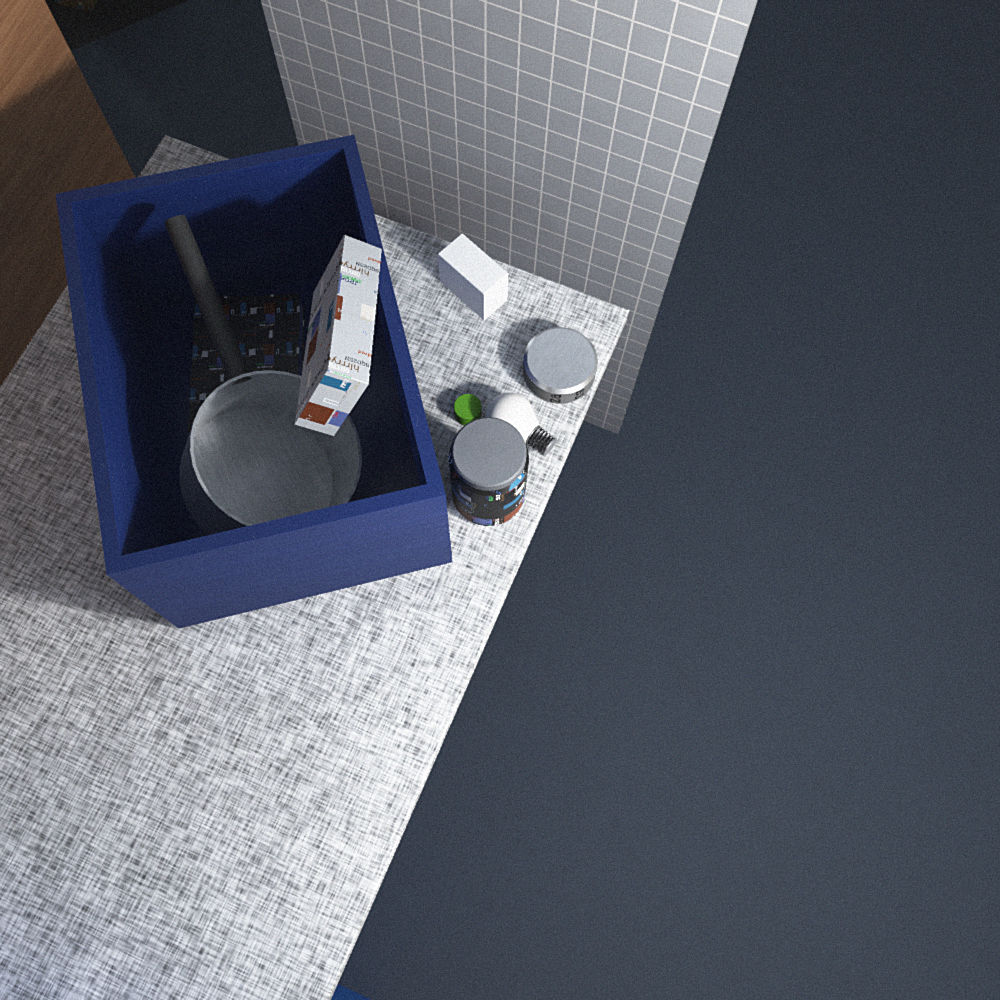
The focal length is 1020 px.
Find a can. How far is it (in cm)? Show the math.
Location: (559, 365)
Endpoints: (560, 327), (560, 403)
Span in pixels = 403 − 327 = 76 px
Real span ≈ 8.9 cm
Distance from the camera = focal length × real span ÷ span in pixels = 1020 × 8.9 ÷ 76 = 119.4 cm
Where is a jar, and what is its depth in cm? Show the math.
Location: (488, 471)
Endpoints: (450, 471), (527, 471)
Span in pixels = 527 − 450 = 77 px
Real span ≈ 7.7 cm
Distance from the camera = focal length × real span ÷ span in pixels = 1020 × 7.7 ÷ 77 = 102.0 cm
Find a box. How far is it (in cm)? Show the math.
Location: (339, 337)
Endpoints: (327, 433), (355, 239)
Span in pixels = √((355 − 327)² + (433 − 239)²) = 196 px
Real span ≈ 18.9 cm
Distance from the camera = focal length × real span ÷ span in pixels = 1020 × 18.9 ÷ 196 = 98.4 cm
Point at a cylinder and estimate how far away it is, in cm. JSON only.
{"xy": [467, 408], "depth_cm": 114.9}
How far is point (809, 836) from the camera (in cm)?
192.9
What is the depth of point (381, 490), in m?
1.135
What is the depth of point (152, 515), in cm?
102.7
